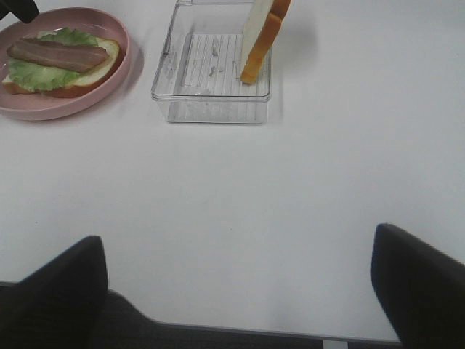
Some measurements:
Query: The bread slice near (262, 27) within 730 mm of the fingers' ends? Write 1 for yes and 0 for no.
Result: 1
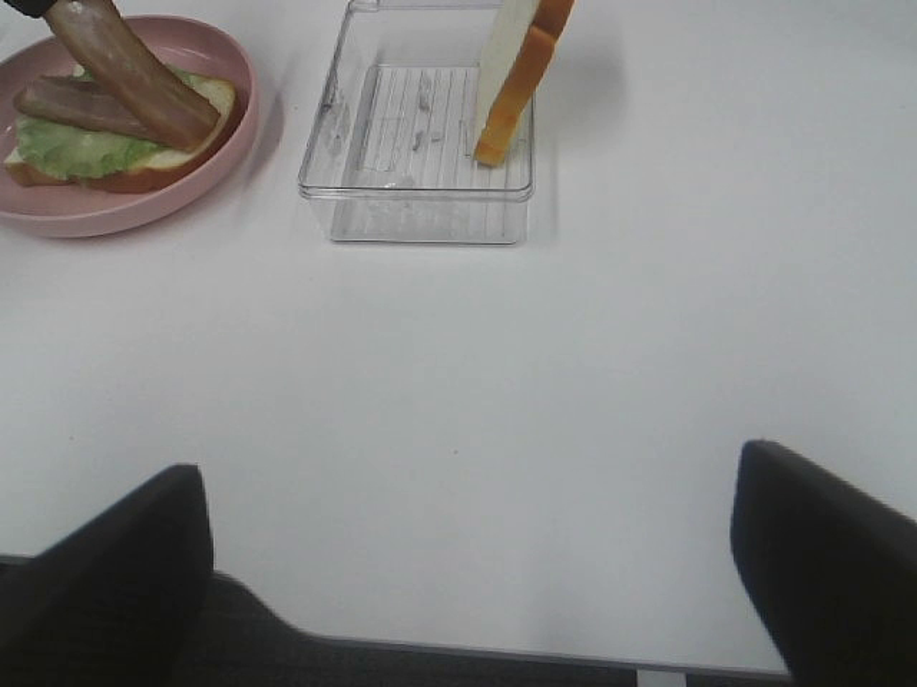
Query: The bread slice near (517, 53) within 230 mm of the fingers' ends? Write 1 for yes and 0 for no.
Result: 0
